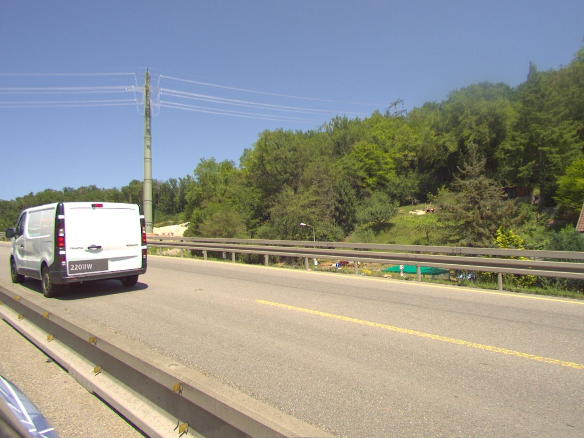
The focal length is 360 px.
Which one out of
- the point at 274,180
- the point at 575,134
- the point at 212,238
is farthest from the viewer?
the point at 274,180

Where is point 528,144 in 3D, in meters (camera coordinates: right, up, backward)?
(31.75, 9.69, -47.64)

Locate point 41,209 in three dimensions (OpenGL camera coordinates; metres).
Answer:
(-5.46, 0.20, -8.18)

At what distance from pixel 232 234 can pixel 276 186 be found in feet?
60.8

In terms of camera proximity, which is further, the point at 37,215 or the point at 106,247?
the point at 37,215

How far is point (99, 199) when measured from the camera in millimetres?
6483

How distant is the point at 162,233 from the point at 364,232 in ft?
187

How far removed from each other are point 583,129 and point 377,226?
109 feet

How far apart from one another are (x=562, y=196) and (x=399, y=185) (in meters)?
31.7

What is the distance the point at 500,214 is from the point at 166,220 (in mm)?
27878

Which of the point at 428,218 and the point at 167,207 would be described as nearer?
the point at 167,207

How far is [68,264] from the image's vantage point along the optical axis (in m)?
6.72

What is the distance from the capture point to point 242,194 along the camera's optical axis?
3027 inches

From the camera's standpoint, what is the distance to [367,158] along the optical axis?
70627 mm

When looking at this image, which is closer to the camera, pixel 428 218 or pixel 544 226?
pixel 544 226

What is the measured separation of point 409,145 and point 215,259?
63521 mm

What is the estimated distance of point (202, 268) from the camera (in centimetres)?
1285

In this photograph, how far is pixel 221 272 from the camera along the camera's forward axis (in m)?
11.5

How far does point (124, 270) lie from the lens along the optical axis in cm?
661

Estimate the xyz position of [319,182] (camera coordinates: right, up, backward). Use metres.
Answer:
(4.60, 5.94, -61.07)

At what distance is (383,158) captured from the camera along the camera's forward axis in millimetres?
72766

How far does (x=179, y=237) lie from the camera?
7.58 metres

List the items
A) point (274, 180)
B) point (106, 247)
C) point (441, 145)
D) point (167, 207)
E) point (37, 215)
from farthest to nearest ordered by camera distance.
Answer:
point (274, 180) → point (441, 145) → point (37, 215) → point (167, 207) → point (106, 247)
